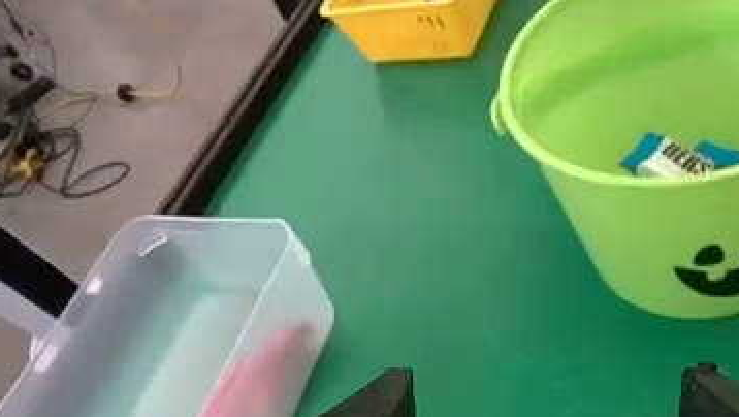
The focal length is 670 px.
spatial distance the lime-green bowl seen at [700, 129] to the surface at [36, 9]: 3892 mm
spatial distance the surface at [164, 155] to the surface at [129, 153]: 175 mm
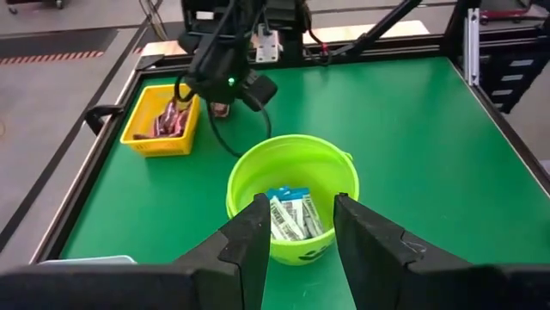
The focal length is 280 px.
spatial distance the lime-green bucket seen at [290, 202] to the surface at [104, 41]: 3062 mm
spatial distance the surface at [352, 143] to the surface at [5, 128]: 2541 mm
